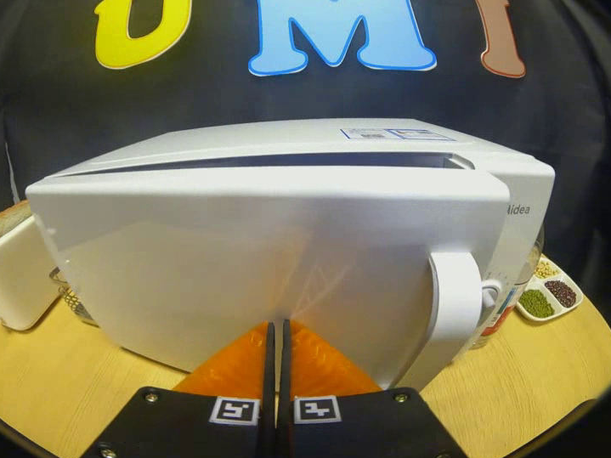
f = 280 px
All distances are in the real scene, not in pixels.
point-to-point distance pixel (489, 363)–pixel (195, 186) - 14 in
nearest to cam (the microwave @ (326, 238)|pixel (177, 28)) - the microwave @ (326, 238)
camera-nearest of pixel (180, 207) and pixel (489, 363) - pixel (180, 207)
